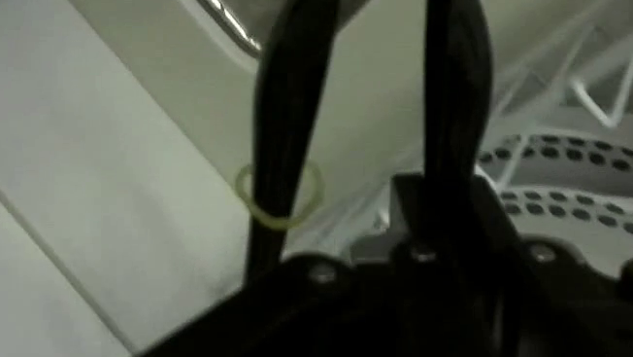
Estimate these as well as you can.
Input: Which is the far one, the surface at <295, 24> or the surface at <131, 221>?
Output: the surface at <131, 221>
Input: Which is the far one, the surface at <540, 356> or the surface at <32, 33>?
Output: the surface at <32, 33>
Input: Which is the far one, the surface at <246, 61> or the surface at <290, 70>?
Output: the surface at <246, 61>
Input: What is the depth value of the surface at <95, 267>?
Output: 0.46 meters
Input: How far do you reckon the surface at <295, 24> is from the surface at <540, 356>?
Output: 0.08 meters
